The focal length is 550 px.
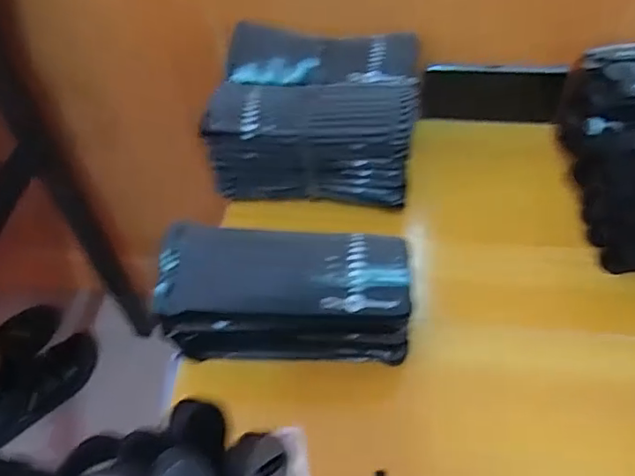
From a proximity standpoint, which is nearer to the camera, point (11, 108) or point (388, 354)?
point (388, 354)

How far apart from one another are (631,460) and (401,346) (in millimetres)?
205

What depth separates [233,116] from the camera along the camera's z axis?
53.3 centimetres

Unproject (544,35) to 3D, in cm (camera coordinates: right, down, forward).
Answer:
(44.9, -40.1, 108.7)

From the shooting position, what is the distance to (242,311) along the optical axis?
44.0 centimetres

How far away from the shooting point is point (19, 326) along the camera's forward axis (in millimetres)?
1109

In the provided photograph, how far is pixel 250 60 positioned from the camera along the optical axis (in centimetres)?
60.4

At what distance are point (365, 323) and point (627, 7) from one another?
3.138ft

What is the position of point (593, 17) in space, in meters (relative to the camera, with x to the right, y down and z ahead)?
(0.535, -0.429, 1.067)

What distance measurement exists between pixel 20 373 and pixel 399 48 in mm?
949

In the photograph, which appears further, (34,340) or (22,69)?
(34,340)

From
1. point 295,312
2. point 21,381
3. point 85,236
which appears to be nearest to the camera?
point 295,312

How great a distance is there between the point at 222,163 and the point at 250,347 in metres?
0.197

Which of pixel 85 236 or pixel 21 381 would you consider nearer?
pixel 85 236

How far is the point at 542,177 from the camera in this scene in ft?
2.043

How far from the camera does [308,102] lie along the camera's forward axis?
0.539m

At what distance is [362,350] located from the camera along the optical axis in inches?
18.26

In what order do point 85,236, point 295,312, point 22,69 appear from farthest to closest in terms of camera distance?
point 85,236
point 22,69
point 295,312

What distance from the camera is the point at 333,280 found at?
43.8 cm

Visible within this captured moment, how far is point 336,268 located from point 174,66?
0.425 meters

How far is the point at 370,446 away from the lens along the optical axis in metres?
0.526

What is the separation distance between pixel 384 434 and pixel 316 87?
346 mm

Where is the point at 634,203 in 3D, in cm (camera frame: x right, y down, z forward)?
(28.1, -3.1, 48.6)
